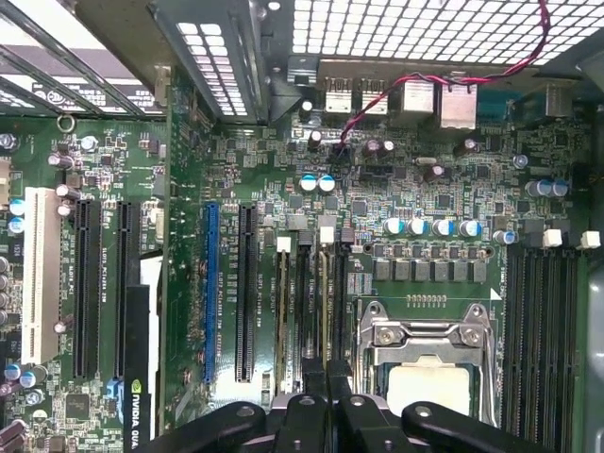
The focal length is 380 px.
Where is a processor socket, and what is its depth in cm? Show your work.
Location: (429, 369)
Opposite edges: (355, 360), (494, 364)
Size in pixels = √((494 − 355)² + (364 − 360)²) = 139 px
True size ≈ 7.5 cm
Distance = focal length × true size / size in pixels = 380 × 7.5 / 139 = 20.5 cm
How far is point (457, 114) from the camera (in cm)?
17.0
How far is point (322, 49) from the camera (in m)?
0.15
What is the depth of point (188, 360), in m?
0.15
